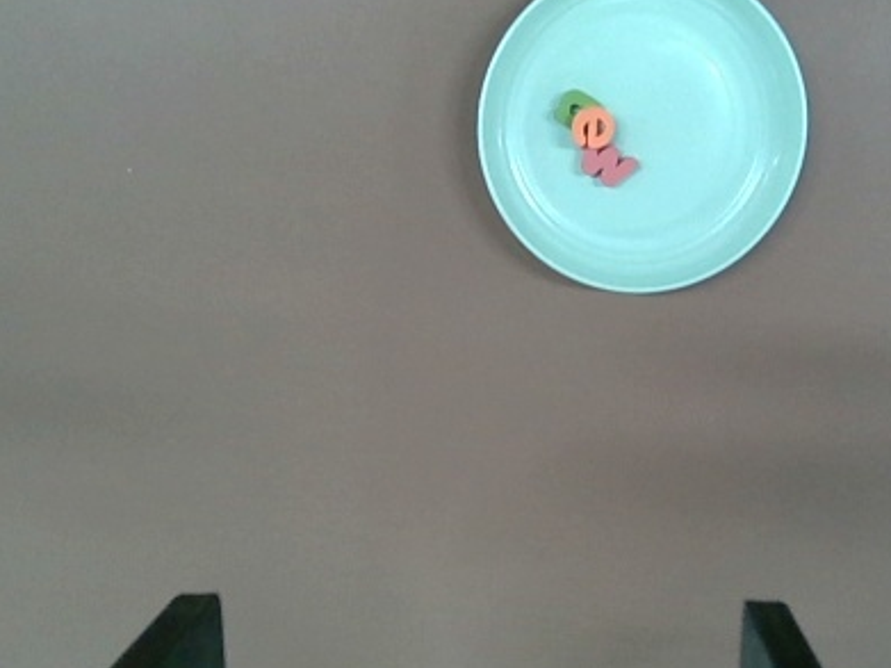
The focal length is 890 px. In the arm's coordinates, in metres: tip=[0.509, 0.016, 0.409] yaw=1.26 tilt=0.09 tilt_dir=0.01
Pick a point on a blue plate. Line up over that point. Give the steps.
Blue plate: pixel (661, 39)
Going straight down, the gripper lands at: (505, 263)
Error right in the image ≈ 0.098 m
Error up in the image ≈ 0.136 m
Image right, in the arm's axes = (cos(yaw), sin(yaw)) = (cos(1.26), sin(1.26)) = (0.306, 0.952)
Image up, in the arm's axes = (-sin(yaw), cos(yaw)) = (-0.952, 0.306)
Move = error right * image right + error up * image up = 0.098 * (0.306, 0.952) + 0.136 * (-0.952, 0.306) = (-0.099, 0.135) m
New position = tip + move = (0.509, 0.016) + (-0.099, 0.135) = (0.410, 0.151) m
Distance to move = sqrt((-0.099)^2 + 0.135^2) = 0.167 m
Lined up before the move (within 0.02 m)? 0.167 >= 0.02, so no
